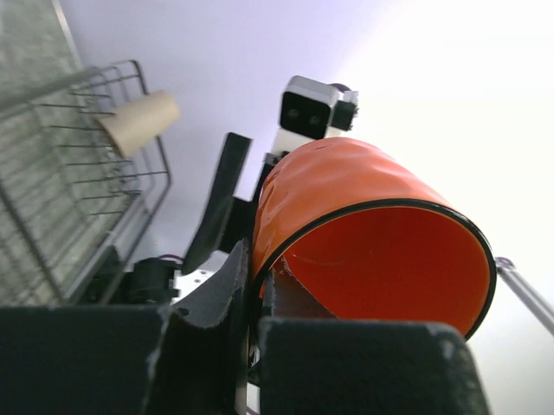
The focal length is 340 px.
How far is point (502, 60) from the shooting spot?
0.69m

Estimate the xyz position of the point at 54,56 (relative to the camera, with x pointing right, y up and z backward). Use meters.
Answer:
(-0.364, 0.251, -0.549)

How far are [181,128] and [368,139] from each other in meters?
0.42

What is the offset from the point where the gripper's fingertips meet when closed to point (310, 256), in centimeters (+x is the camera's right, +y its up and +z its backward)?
(2.5, -0.8, -3.6)

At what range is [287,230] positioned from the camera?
4.20 inches

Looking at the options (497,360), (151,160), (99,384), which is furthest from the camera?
(497,360)

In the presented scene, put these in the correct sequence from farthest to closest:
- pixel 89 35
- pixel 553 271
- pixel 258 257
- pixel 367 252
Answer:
pixel 553 271
pixel 89 35
pixel 367 252
pixel 258 257

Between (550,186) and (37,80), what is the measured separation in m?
1.14

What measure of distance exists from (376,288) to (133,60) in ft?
2.13

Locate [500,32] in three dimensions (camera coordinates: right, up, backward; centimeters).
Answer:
(44.7, 35.3, -66.6)

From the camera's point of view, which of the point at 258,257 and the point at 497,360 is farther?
the point at 497,360

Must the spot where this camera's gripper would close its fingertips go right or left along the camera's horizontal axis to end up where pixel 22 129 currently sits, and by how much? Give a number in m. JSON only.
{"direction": "left", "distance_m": 0.348}

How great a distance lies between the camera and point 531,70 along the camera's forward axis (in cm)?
70.8

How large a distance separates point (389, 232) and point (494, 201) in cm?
87.6

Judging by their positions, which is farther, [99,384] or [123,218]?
[123,218]

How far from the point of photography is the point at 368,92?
0.72 m

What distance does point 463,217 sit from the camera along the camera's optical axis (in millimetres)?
105

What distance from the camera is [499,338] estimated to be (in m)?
1.17

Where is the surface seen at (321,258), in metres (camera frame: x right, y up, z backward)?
(0.025, -0.027, -0.186)

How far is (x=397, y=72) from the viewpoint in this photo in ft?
2.30

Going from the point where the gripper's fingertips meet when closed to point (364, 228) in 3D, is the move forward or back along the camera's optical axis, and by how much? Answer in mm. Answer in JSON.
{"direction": "forward", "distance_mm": 31}

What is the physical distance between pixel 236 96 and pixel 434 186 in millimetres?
535

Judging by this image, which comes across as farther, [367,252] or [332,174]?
[367,252]

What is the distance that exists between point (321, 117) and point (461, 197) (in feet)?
2.48

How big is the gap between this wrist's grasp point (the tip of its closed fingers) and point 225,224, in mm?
134

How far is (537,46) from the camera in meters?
0.68

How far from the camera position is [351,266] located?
0.18m
